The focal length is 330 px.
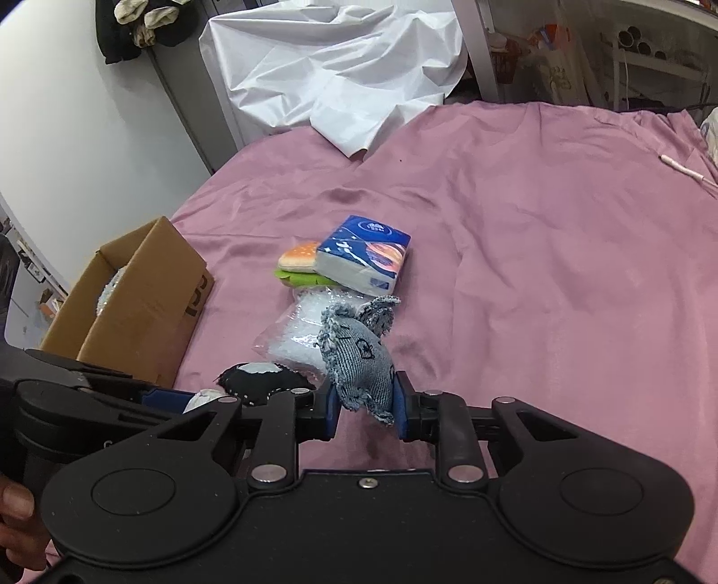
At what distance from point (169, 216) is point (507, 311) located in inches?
63.08

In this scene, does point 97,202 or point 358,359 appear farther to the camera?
point 97,202

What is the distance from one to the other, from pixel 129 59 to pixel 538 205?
1654 mm

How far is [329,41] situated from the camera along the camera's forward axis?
651 mm

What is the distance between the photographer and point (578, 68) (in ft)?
1.697

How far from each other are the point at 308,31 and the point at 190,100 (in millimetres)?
918

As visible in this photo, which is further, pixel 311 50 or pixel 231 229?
pixel 311 50

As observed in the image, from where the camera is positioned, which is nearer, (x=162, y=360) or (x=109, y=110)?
(x=162, y=360)

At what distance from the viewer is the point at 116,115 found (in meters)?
0.979

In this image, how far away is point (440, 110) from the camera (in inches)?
17.26

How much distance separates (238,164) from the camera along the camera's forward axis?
570 millimetres

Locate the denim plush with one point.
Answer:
(361, 361)

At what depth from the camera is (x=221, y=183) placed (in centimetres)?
53.6

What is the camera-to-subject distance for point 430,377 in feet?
0.595

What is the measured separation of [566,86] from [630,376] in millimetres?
750

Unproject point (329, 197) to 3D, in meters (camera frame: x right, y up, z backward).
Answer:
(-0.042, 0.110, -0.360)

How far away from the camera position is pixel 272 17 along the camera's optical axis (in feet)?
1.914

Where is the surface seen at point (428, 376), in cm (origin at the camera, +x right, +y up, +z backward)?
(3.4, -4.5, -18.3)
